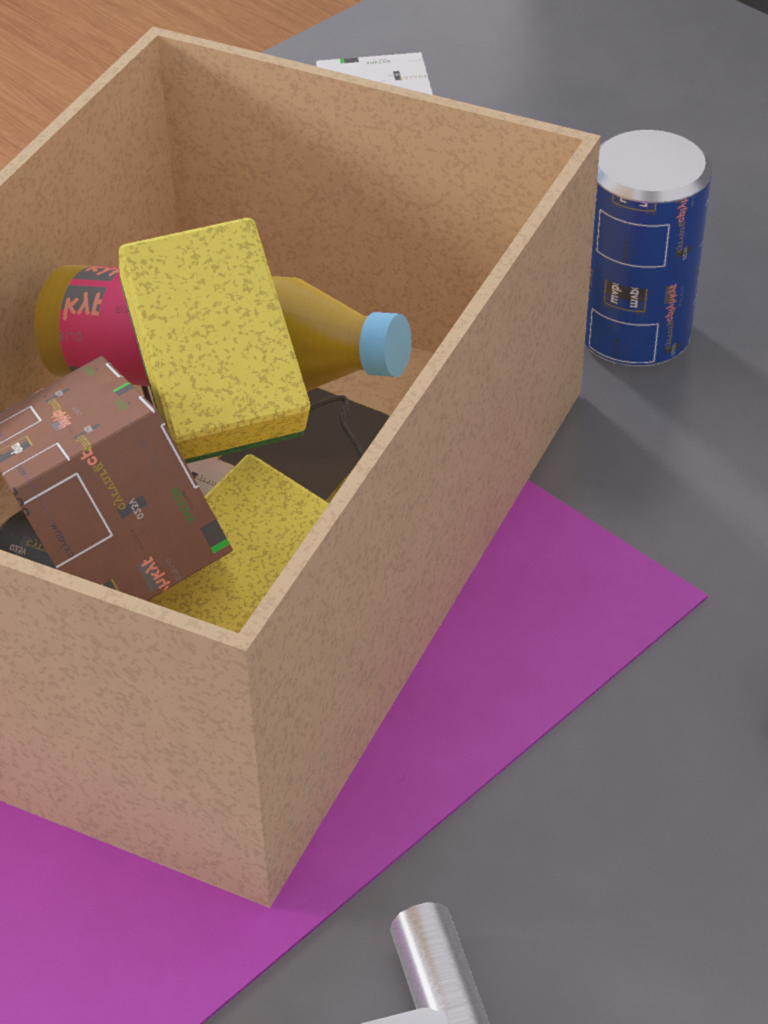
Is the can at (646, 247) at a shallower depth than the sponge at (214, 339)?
no
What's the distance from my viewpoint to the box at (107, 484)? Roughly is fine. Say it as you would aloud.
thirty-two inches
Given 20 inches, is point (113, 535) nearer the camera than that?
no
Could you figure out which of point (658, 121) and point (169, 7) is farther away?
point (169, 7)
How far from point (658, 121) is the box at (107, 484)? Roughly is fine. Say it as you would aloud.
twenty-five inches
